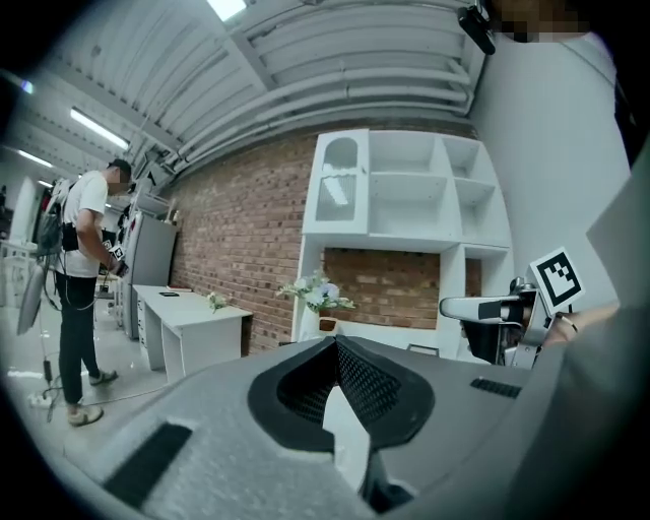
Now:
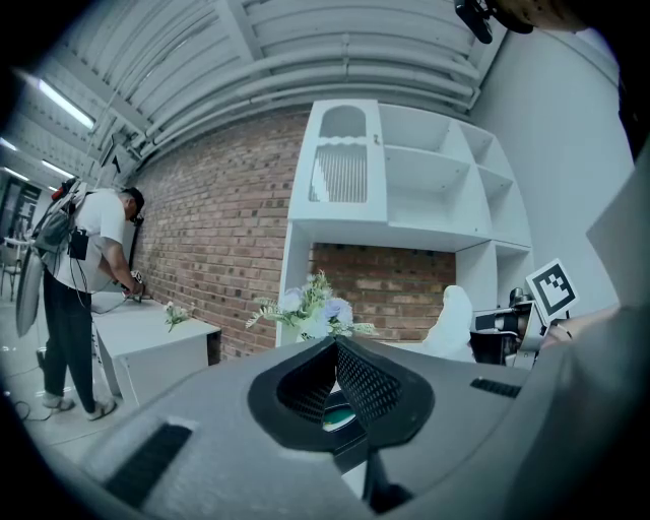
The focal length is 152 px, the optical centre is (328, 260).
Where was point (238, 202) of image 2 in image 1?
[266, 215]
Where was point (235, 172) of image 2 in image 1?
[262, 190]
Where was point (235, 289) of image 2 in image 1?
[265, 283]
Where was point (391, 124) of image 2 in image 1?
[381, 149]
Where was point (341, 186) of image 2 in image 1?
[338, 207]
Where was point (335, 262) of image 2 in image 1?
[340, 262]
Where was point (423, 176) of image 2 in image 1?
[409, 190]
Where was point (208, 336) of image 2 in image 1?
[243, 318]
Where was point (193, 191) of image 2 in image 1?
[228, 205]
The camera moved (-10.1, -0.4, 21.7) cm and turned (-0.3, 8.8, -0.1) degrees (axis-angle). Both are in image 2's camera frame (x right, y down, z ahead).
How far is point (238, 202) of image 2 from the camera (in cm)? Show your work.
In image 1: (266, 215)
Lens distortion: too large to triangulate
Depth ≈ 84.9 cm
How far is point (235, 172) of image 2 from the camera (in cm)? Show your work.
In image 1: (262, 190)
Lens distortion: too large to triangulate
Depth ≈ 89.6 cm
